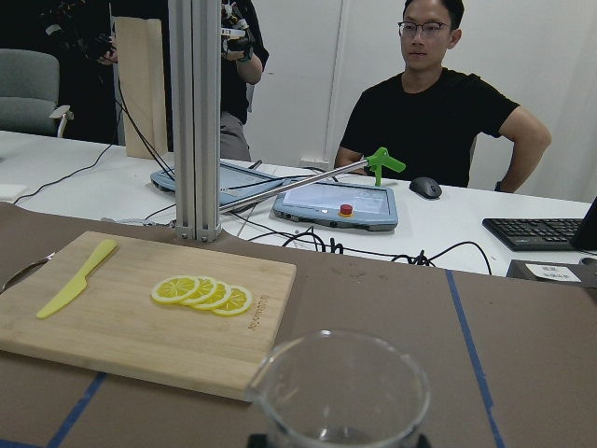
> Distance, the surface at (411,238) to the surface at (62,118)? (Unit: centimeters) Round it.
around 206 cm
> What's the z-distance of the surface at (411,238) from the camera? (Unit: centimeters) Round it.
around 100 cm
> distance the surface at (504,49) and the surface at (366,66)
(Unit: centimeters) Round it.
around 71 cm
